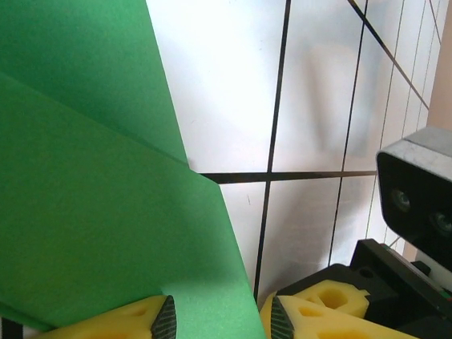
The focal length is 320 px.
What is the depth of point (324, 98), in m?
0.17
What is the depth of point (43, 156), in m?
0.06
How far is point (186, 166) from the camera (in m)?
0.10
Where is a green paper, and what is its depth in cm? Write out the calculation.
Pixel: (86, 223)
Opposite edges: (60, 325), (150, 149)
Apparent span = sqrt((150 - 60)^2 + (325 - 149)^2) = 198 px
Physical span: about 4.7 cm
Distance = focal length * physical span / apparent span = 320 * 4.7 / 198 = 7.6 cm
